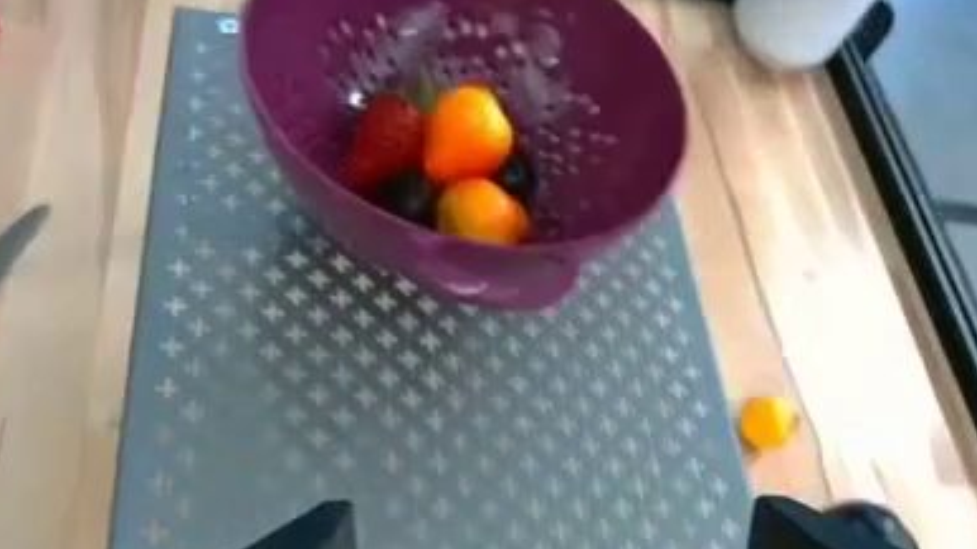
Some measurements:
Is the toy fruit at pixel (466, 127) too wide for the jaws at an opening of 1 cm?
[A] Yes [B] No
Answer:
A
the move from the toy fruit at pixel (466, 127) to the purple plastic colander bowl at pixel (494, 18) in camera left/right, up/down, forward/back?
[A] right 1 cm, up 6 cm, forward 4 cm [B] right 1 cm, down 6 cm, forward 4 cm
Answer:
A
